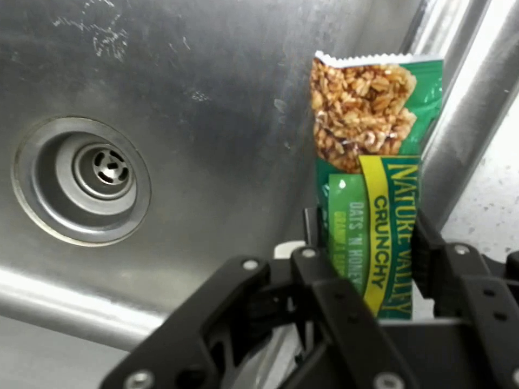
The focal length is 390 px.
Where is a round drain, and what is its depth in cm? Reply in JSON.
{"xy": [81, 177], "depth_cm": 37.4}
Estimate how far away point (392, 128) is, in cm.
13.9
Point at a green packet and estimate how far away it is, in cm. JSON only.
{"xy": [374, 196], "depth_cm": 14.1}
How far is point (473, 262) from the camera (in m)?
0.116
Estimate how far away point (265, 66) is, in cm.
29.3
